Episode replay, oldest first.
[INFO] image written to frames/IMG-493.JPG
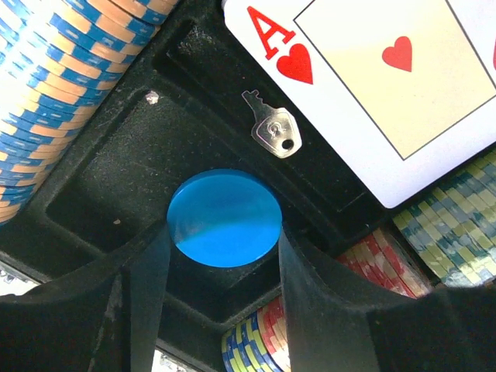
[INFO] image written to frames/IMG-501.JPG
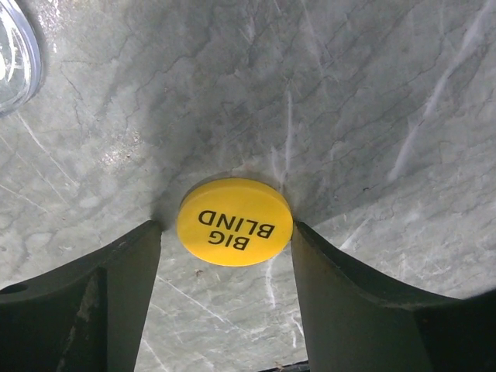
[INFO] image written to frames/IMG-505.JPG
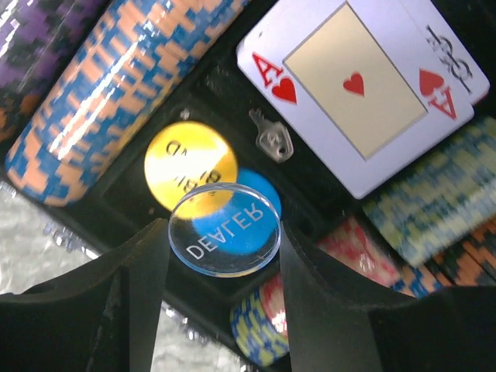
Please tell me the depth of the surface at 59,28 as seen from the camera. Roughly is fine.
Maybe 128mm.

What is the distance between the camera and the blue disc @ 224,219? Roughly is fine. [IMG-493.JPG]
Around 144mm.

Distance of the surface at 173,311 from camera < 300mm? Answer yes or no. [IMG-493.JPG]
Yes.

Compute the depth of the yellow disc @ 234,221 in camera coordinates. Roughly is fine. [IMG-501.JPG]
About 140mm.

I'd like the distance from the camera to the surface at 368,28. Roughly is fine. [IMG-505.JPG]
I'd estimate 136mm.

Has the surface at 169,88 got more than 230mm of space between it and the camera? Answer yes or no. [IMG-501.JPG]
No.

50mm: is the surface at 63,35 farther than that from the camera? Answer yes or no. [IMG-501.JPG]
Yes.

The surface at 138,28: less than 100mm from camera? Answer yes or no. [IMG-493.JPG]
Yes.

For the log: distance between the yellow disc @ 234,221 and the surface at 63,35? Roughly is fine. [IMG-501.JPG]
It's about 88mm.

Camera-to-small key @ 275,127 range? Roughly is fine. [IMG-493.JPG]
127mm, roughly.

